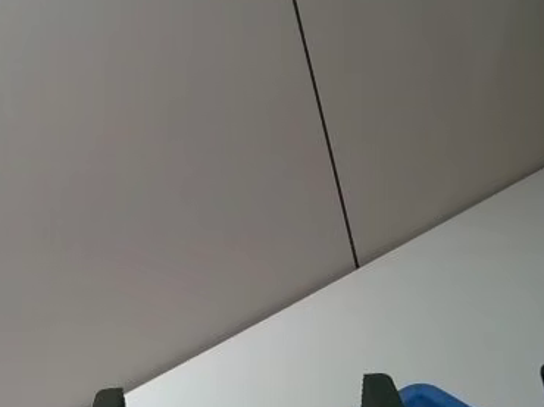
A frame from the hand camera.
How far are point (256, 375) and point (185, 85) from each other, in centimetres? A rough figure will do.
27
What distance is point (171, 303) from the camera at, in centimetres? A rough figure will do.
56
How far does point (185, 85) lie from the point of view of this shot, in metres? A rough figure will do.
0.53
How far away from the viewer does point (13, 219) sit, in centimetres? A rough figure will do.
46
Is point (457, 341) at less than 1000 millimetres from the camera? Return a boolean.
True
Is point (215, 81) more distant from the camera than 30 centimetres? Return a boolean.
True
